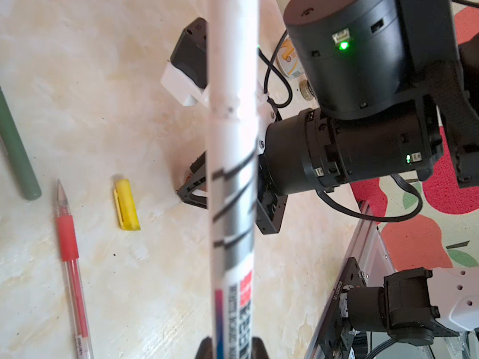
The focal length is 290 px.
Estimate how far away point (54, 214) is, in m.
0.204
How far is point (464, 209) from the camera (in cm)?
61.0
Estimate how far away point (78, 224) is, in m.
0.214
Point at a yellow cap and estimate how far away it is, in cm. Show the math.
Location: (126, 204)
Endpoints: (118, 178), (130, 230)
Apparent size = sqrt((130 - 118)^2 + (230 - 178)^2) = 53 px
True size: about 4.1 cm
Depth = focal length * true size / apparent size = 290 * 4.1 / 53 = 22.4 cm
